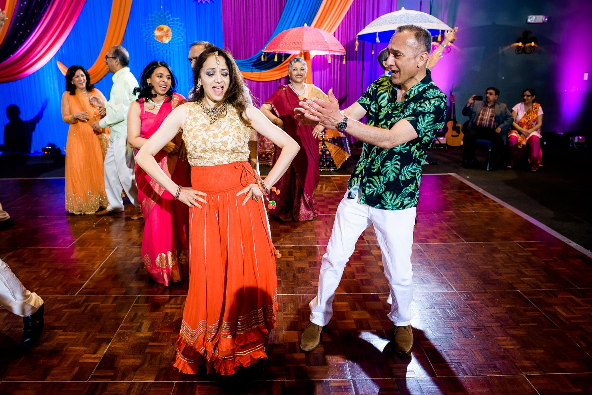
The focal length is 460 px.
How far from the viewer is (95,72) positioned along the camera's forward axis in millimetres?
7898

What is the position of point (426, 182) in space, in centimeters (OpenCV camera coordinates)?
(171, -19, 602)

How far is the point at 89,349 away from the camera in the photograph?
2471 millimetres

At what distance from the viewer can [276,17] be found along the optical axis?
26.3 ft

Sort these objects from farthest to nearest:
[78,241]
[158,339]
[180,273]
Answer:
[78,241] → [180,273] → [158,339]

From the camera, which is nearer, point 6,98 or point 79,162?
point 79,162

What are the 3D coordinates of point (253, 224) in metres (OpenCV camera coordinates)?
(-0.20, 0.13, 2.22)

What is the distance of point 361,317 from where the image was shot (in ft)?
9.14

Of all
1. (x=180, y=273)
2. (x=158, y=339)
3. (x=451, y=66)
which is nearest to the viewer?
(x=158, y=339)

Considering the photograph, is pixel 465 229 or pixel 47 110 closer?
pixel 465 229

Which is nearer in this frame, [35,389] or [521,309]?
[35,389]

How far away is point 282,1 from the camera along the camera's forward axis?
7.96m

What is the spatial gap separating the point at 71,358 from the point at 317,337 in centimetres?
130

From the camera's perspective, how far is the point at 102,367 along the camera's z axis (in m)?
2.32

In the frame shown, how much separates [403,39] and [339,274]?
122cm

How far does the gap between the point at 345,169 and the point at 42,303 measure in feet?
16.6

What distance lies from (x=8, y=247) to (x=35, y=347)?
1767mm

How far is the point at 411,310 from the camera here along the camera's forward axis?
102 inches

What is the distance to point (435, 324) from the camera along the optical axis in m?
2.71

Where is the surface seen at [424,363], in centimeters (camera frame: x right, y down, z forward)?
(67, 86, 236)

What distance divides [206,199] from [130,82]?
2.73 m

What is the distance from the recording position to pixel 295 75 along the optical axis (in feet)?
13.8

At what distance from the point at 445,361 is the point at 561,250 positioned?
202cm
